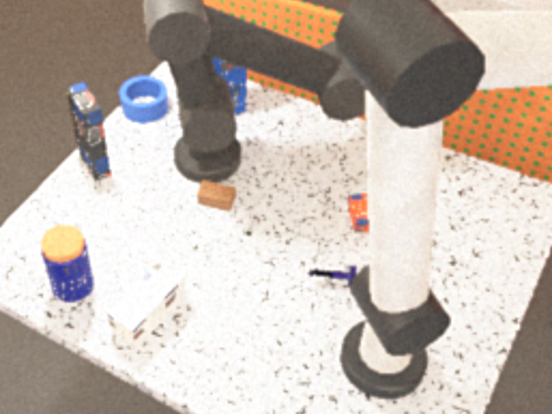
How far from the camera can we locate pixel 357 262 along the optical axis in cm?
139.3

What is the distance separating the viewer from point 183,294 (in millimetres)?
1312

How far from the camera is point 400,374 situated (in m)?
1.211

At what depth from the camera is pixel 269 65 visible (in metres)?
1.355

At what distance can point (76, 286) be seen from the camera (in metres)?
1.263

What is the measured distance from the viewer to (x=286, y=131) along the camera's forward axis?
1.610 m

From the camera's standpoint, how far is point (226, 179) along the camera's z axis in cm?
150.5

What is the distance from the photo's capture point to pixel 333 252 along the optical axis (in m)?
1.406
